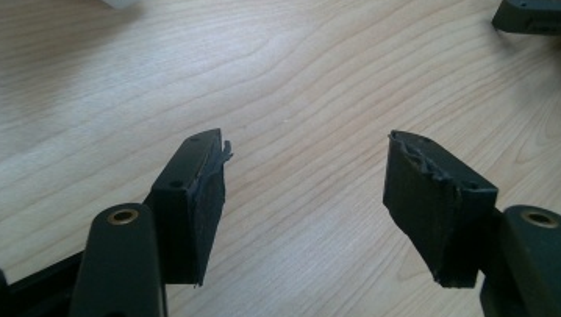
[request] In terms of distance from the camera, does the surface at x=475, y=136 exceed the surface at x=491, y=213? Write 1 for yes and 0 for no.
[reply] 1
[request] depth of the surface at x=74, y=108
Give it in millimeters. A rough figure will do.
[reply] 112 mm
[request] The surface at x=363, y=252 — depth in millimeters? A rough figure will do.
[reply] 162 mm
[request] What's the distance to the surface at x=339, y=149 from the camera position in millimeters? A rough figure will do.
[reply] 162 mm
[request] Between the surface at x=355, y=102 and the surface at x=35, y=141, what's closest to the camera?
[reply] The surface at x=35, y=141
[request] What is the true 3D distance from the surface at x=355, y=102 to the surface at x=74, y=108 in millimeters? A rough figure will do.
[reply] 122 mm
[request] How far from the surface at x=475, y=136 is the surface at x=491, y=213 in millimeters? A rough figure will do.
[reply] 162 mm
